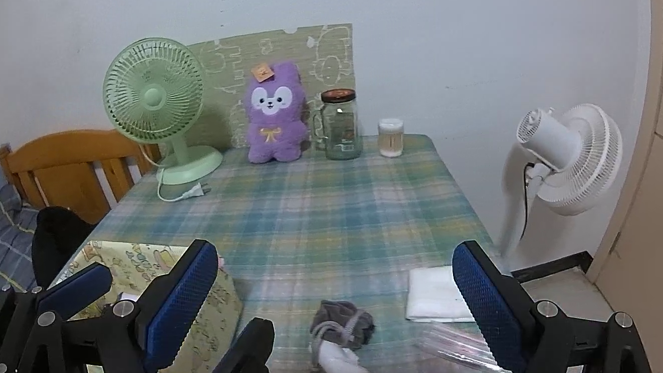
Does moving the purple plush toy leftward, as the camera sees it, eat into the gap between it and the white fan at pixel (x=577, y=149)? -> no
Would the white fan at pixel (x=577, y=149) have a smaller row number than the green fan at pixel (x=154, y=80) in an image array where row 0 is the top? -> no
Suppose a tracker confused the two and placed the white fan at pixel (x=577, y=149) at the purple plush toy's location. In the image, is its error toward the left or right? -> left
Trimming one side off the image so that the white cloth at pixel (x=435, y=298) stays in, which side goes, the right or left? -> left
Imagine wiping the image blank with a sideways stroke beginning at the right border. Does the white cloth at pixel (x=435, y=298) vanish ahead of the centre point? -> yes
